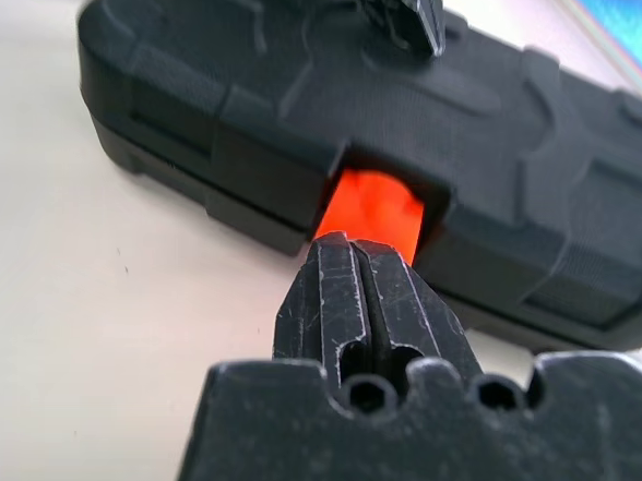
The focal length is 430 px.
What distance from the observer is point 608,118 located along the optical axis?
186 millimetres

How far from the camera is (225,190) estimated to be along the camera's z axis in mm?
147

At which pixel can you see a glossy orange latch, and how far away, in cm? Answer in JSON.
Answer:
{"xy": [370, 212], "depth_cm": 12.1}

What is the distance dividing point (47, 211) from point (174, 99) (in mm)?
73

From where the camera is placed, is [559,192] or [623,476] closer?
[623,476]

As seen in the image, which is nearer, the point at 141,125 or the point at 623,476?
the point at 623,476

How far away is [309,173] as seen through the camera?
0.128 metres

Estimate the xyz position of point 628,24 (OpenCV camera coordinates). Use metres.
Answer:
(0.272, -0.191, 0.377)

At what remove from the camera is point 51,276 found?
147 millimetres

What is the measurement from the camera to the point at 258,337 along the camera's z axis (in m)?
0.154

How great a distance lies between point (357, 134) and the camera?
13.1 cm

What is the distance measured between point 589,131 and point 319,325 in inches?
6.44

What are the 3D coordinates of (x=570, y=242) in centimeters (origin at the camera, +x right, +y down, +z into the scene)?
(7.8, 0.1, 13.4)

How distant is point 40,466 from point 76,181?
3.99 inches

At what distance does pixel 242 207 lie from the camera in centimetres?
15.2

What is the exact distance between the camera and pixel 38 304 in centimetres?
14.1

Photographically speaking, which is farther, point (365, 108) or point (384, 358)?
point (365, 108)

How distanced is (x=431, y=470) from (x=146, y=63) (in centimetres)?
13.0
